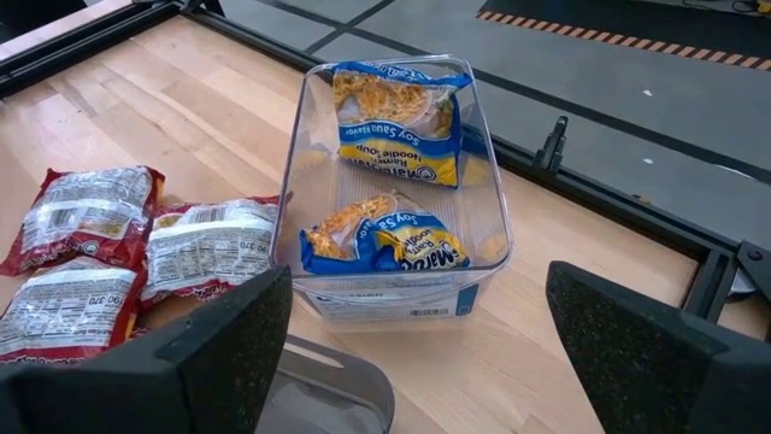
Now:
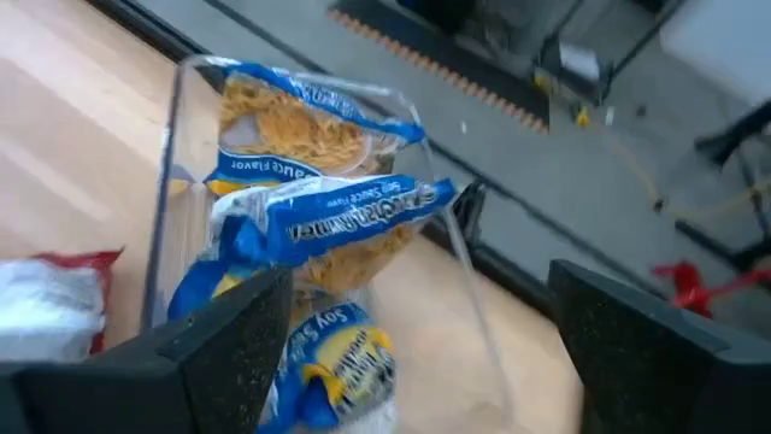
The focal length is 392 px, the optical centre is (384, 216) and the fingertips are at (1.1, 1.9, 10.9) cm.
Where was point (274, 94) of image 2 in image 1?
[363, 78]
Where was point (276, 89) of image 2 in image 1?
[364, 74]
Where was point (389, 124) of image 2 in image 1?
[443, 78]
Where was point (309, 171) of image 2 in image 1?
[392, 126]
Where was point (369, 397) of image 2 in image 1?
[424, 262]
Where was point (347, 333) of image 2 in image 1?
[416, 229]
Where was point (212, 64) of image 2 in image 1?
[325, 68]
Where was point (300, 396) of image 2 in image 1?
[375, 255]
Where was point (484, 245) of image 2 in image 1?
[563, 171]
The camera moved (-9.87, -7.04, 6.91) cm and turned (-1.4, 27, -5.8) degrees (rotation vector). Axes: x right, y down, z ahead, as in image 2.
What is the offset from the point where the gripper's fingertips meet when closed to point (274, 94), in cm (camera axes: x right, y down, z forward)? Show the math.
In image 1: (363, 78)
Lens distortion: small
Corrected for the turn = (363, 78) rotated by (1.4, -27, 5.8) degrees = (174, 34)
Shift in x = 174 − 274 = -100 px
Pixels from centre = 174 − 384 = -210 px
Depth = (focal length × move right − pixels from centre × move ahead) / shift = (392 × (-9.87) − (-210) × 6.91) / (-100) = (-3869.04 − (-1451.1)) / (-100) = -2417.94 / (-100) = 24.2 cm
Right of the camera = (x − centre x) × depth / focal length = (274 − 384) × 24.2 / 392 = -6.8 cm
Down from the camera = (y − centre y) × depth / focal length = (94 − 216) × 24.2 / 392 = -7.5 cm
Offset = (right, down, depth) − fingertips = (-6.8, -7.5, 24.2) − (1.1, 1.9, 10.9) = (-7.9, -9.4, 13.3) cm
Between the fingers? no
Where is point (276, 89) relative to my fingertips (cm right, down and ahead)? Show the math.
In image 1: (364, 74)
Lens distortion: small
Corrected for the turn = (364, 74) rotated by (1.4, -27, 5.8) degrees = (176, 30)
Shift in x = 176 − 276 = -100 px
Pixels from centre = 176 − 384 = -208 px
Depth = (focal length × move right − pixels from centre × move ahead) / shift = (392 × (-9.87) − (-208) × 6.91) / (-100) = (-3869.04 − (-1437.28)) / (-100) = -2431.76 / (-100) = 24.3 cm
Right of the camera = (x − centre x) × depth / focal length = (276 − 384) × 24.3 / 392 = -6.7 cm
Down from the camera = (y − centre y) × depth / focal length = (89 − 216) × 24.3 / 392 = -7.9 cm
Offset = (right, down, depth) − fingertips = (-6.7, -7.9, 24.3) − (1.1, 1.9, 10.9) = (-7.8, -9.8, 13.4) cm
Between the fingers? no
